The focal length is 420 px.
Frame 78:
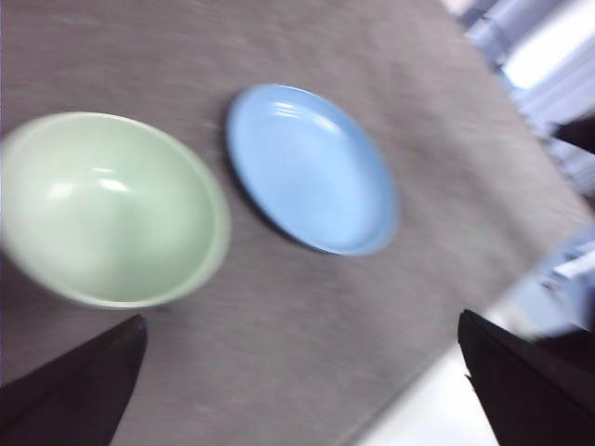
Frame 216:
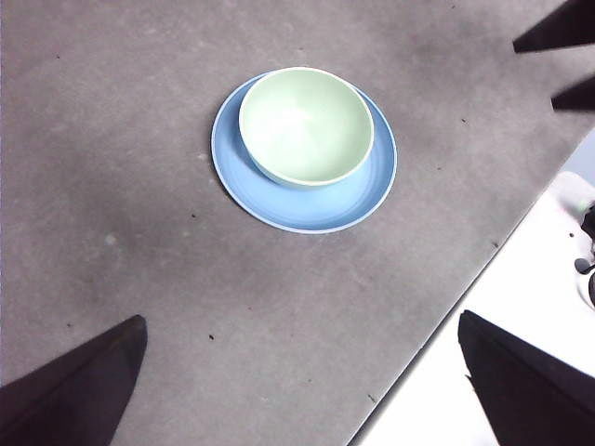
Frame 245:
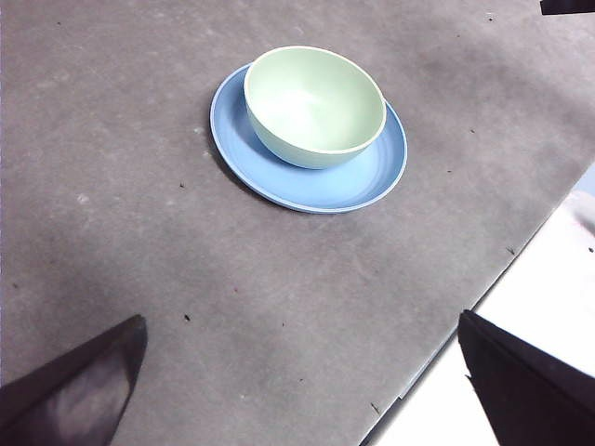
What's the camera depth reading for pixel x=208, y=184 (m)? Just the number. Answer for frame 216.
0.444
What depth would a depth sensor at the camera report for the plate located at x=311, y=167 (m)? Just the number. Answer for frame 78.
0.460
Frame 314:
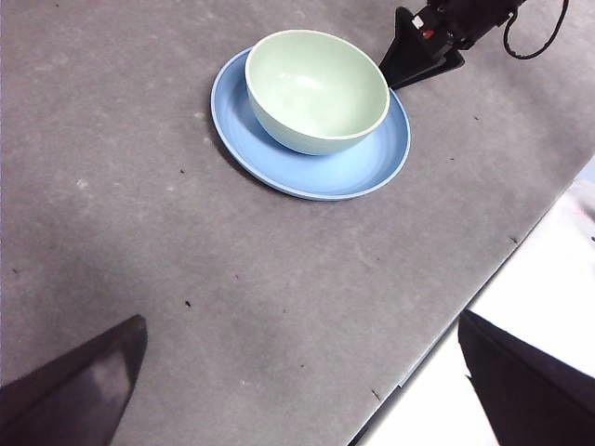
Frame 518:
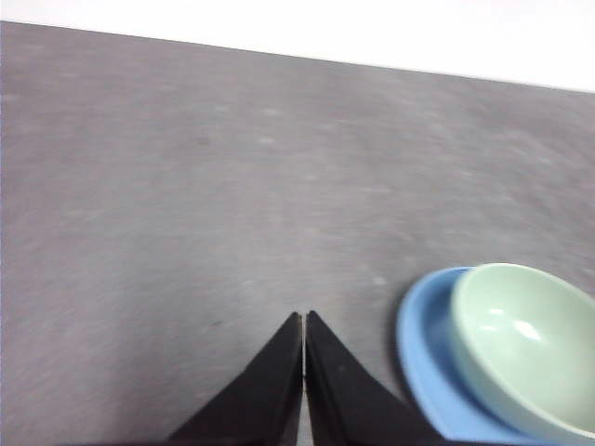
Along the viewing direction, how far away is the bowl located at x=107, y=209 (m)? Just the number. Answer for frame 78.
0.315
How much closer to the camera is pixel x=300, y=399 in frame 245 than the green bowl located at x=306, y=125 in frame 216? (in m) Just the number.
0.172
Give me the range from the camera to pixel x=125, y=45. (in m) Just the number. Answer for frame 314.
0.433
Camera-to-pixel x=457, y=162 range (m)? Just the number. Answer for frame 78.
0.660
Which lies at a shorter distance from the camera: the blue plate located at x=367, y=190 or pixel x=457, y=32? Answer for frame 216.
blue plate located at x=367, y=190
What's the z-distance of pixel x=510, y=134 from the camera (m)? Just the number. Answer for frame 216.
0.532
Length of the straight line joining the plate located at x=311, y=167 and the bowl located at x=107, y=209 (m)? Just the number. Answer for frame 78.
0.218
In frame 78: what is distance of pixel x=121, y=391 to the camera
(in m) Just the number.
0.108
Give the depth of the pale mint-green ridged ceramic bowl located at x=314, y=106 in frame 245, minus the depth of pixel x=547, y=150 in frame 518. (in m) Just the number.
-0.197
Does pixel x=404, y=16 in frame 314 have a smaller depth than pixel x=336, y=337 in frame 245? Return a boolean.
False
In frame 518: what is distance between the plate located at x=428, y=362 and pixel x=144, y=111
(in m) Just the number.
0.411
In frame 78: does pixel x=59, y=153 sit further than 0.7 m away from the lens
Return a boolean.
False
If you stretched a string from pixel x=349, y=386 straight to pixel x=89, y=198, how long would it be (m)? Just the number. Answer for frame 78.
0.258
